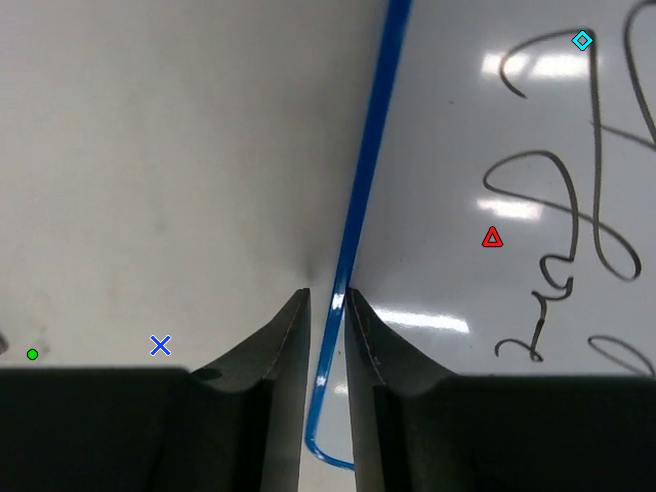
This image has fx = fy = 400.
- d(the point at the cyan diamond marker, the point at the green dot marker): 28.8 cm
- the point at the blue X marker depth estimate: 19.6 cm
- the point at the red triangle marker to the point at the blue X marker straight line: 16.0 cm
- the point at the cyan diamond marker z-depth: 9.9 cm
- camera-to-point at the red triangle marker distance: 13.5 cm
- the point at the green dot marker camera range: 22.6 cm
